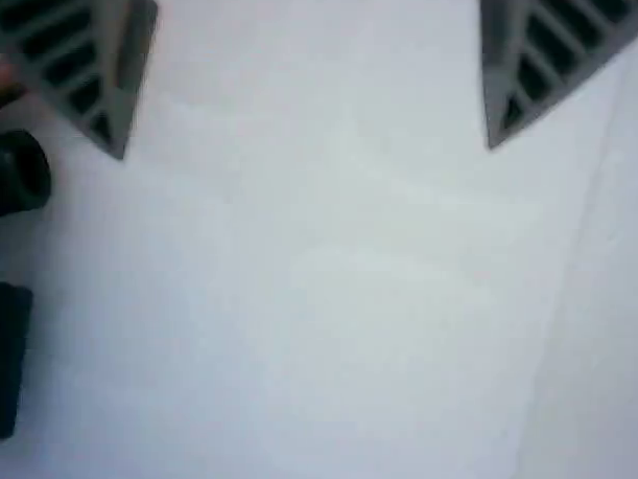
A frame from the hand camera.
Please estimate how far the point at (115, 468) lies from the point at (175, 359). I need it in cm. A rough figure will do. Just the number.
6
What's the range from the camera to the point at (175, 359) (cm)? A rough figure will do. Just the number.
22
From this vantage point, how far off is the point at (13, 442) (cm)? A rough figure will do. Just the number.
21
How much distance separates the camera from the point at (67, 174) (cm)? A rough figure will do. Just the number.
21
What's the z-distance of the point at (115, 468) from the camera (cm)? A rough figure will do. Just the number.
22
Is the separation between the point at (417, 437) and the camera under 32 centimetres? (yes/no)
Yes
